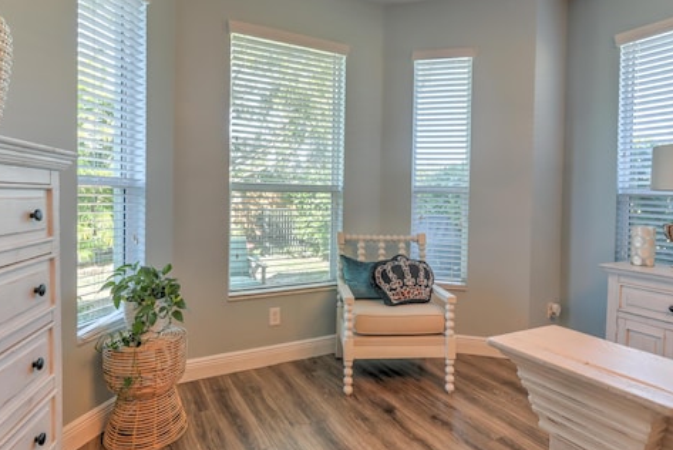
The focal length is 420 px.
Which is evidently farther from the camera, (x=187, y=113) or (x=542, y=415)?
(x=187, y=113)

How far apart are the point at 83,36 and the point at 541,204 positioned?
9.92 feet

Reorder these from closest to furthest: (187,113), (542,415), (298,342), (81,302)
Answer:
(542,415) → (81,302) → (187,113) → (298,342)

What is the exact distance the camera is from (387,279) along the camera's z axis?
280 centimetres

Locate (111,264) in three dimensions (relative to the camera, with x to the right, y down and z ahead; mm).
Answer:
(-1166, 200, 2193)

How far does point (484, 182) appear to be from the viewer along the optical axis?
313cm

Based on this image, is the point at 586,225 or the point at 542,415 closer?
the point at 542,415

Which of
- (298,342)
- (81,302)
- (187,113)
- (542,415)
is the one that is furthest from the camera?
(298,342)

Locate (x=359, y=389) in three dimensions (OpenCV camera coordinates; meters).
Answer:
(0.14, 0.99, 2.62)

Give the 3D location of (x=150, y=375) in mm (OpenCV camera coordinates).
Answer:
(-843, 675, 1943)

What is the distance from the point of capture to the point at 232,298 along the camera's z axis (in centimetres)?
283

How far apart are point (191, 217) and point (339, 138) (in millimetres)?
1222

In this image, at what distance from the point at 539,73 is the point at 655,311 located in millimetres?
1730

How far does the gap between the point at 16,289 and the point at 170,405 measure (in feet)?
4.08

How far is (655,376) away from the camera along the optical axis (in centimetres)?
57

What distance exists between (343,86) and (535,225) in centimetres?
175

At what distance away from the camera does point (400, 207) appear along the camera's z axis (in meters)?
3.31

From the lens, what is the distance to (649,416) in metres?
0.51

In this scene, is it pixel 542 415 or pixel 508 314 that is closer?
pixel 542 415

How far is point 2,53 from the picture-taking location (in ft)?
3.52

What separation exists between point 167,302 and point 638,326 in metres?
2.47

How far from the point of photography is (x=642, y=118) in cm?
268

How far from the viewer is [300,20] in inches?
114
